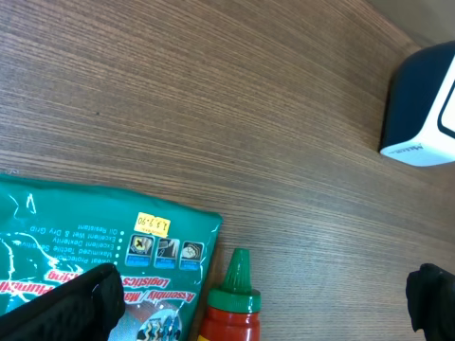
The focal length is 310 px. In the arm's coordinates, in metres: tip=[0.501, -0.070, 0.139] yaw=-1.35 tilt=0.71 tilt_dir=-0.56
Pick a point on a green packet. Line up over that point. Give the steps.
Green packet: pixel (59, 227)
Spot straight below the gripper: (168, 224)
Gap right in the picture ≈ -0.062 m
Gap up in the picture ≈ 0.003 m
Picture right, in the arm's axes = (cos(yaw), sin(yaw)) = (cos(-1.35), sin(-1.35)) = (0.219, -0.976)
Picture up, in the arm's axes = (-sin(yaw), cos(yaw)) = (0.976, 0.219)
Move = gap right × picture right + gap up × picture up = -0.062 × (0.219, -0.976) + 0.003 × (0.976, 0.219) = (-0.011, 0.061) m
Goal = tip + move = (0.501, -0.070) + (-0.011, 0.061) = (0.490, -0.009) m
Length of the move = √((-0.011)² + 0.061²) = 0.062 m
Lined up before moving (within 0.02 m)? 0.062 ≥ 0.02, so no
